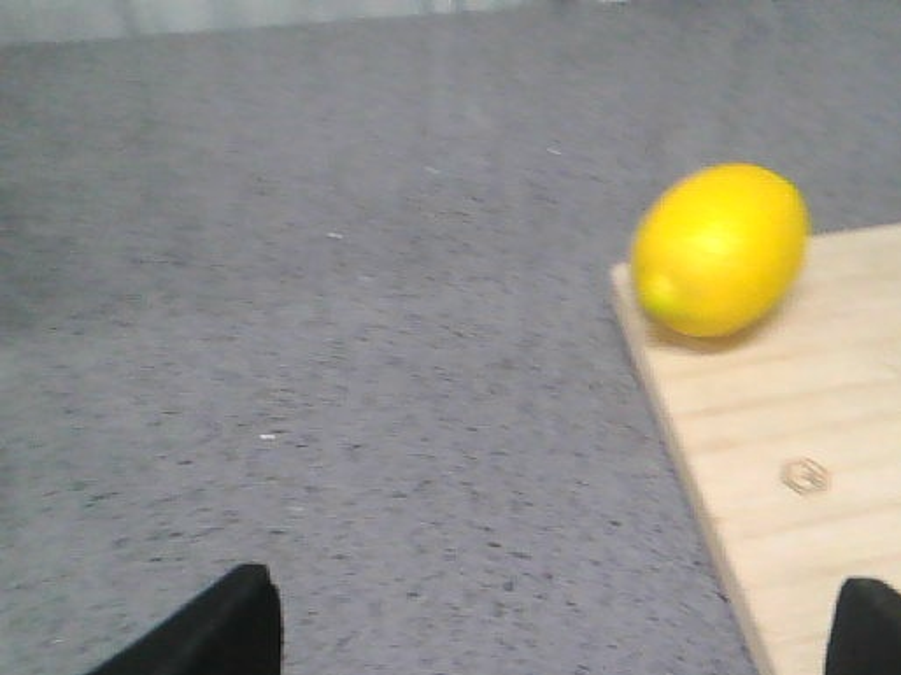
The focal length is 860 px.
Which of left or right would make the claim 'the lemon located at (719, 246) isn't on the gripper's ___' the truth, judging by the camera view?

left

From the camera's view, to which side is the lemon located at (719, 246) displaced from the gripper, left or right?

right

